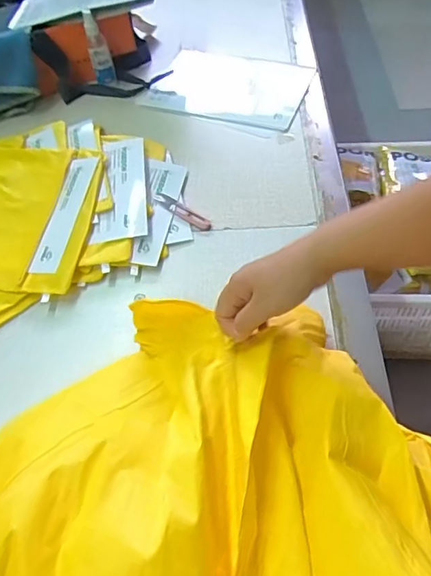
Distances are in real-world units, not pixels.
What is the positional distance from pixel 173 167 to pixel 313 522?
57.3 centimetres

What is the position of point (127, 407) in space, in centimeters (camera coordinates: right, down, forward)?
(-8.1, 11.0, 43.7)

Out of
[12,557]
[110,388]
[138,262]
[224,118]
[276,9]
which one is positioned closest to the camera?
[12,557]

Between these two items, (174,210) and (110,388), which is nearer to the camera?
(110,388)

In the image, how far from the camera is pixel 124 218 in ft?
2.236

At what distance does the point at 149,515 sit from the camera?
13.36 inches

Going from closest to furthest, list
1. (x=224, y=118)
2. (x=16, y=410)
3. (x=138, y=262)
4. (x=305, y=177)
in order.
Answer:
(x=16, y=410) → (x=138, y=262) → (x=305, y=177) → (x=224, y=118)

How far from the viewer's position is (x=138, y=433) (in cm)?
40.4

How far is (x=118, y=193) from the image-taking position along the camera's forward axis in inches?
27.84

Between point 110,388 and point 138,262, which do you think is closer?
point 110,388

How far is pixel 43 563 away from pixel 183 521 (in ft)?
0.325

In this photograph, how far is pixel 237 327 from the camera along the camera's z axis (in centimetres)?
43.2

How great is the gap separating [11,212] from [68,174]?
0.104 meters

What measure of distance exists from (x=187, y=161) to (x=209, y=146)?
5.8 cm

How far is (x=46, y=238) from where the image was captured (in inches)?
26.61

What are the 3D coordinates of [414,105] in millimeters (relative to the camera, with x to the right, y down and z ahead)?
(1030, -945, 2462)

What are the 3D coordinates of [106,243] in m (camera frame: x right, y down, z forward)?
(-0.152, -0.062, 0.660)

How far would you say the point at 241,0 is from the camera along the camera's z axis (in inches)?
56.18

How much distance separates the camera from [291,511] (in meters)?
0.380

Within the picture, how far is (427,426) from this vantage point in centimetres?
165.1

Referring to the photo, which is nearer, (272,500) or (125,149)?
(272,500)

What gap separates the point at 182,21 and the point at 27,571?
158.2 centimetres

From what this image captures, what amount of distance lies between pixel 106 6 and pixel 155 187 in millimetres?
349
